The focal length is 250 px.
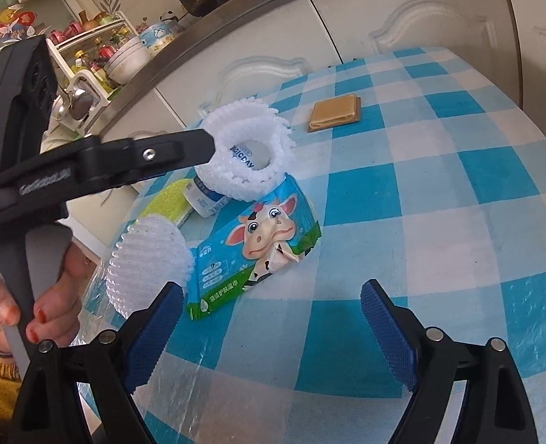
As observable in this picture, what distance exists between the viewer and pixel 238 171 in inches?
6.93

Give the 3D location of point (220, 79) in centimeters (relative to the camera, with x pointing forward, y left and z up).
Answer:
(47.4, 11.5, 31.1)

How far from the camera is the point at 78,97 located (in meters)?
0.51

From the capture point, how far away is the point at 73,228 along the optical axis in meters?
0.66

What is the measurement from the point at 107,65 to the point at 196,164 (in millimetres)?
650

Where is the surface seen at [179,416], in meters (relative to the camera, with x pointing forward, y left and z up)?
(0.126, 0.065, -0.136)

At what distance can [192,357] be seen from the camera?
0.510 ft

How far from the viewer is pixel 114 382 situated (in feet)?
0.15

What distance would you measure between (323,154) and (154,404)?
10.56 inches

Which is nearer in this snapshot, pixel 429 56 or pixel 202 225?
pixel 202 225

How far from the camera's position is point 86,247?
69.9 centimetres

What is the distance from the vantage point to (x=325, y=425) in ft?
0.30

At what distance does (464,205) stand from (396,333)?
112mm

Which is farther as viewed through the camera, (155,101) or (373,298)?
(155,101)

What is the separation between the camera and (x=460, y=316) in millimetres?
94

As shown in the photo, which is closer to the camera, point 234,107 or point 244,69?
point 234,107

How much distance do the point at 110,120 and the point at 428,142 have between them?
77.4 centimetres

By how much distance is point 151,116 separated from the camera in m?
0.58

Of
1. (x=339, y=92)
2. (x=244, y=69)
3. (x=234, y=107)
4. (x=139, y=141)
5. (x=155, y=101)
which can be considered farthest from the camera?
(x=155, y=101)

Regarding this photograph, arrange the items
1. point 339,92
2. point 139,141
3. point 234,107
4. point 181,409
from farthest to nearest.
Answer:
point 339,92 > point 234,107 > point 181,409 > point 139,141

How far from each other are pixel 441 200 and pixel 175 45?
534 millimetres

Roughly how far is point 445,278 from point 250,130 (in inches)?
6.52

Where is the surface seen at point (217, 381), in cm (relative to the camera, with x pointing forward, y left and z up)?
(13.5, 3.6, -10.4)
